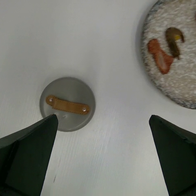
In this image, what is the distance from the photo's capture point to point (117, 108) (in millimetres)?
339

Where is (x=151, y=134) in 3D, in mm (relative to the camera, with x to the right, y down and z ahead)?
(120, 82, 349)

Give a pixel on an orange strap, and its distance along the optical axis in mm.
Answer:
(67, 104), 296 mm

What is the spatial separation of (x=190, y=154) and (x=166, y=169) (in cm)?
3.9

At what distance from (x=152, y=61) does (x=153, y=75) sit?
0.105 feet

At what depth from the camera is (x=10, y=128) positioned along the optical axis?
30.9cm

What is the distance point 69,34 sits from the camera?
12.89 inches

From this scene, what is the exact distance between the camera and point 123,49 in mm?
342

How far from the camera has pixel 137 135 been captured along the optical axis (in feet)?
1.130

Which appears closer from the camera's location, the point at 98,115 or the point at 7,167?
the point at 7,167

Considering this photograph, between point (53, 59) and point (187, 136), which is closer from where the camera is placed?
point (187, 136)

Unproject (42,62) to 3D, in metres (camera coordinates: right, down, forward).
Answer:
(-0.108, -0.070, 0.320)

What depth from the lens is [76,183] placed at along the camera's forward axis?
32.6cm

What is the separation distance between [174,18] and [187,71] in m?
0.126

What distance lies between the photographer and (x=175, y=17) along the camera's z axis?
0.354 m

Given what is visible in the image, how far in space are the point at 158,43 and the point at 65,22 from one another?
20.1 cm

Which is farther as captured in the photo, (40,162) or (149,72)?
(149,72)

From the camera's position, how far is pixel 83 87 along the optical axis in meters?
0.311
